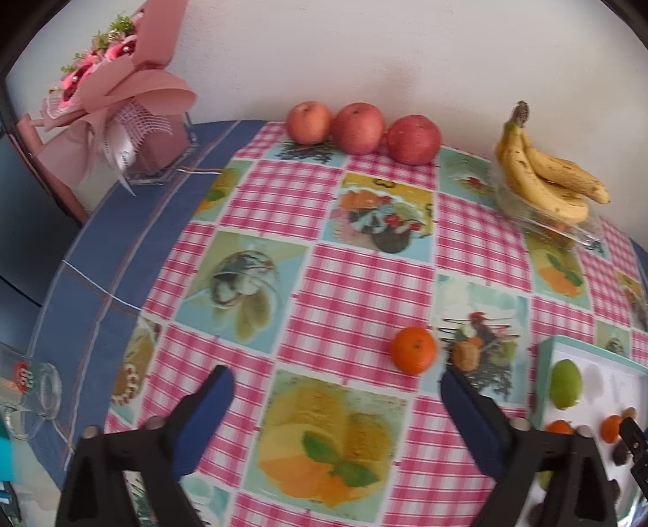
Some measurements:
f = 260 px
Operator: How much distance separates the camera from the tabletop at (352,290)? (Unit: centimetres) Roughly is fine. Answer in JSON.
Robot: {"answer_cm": 24}
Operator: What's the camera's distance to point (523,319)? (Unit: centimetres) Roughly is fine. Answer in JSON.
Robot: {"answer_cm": 21}
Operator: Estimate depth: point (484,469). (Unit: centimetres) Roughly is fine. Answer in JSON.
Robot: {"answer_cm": 5}
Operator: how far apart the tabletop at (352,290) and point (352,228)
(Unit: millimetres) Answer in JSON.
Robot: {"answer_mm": 70}
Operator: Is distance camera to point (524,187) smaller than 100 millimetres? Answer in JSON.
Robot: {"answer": false}
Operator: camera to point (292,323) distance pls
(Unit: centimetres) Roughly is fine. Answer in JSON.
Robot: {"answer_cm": 23}
